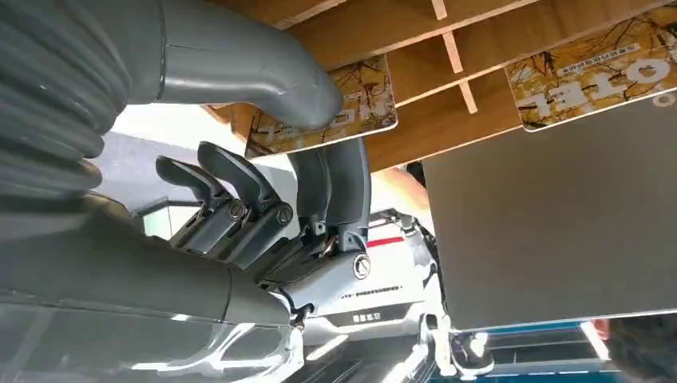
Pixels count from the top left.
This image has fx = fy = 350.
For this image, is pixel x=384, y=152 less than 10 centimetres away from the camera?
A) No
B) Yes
A
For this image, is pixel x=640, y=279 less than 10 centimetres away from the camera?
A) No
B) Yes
A
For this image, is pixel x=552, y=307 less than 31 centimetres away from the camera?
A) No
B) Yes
B
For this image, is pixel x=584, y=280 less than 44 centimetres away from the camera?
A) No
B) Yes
B
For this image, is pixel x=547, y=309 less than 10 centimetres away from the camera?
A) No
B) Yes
A
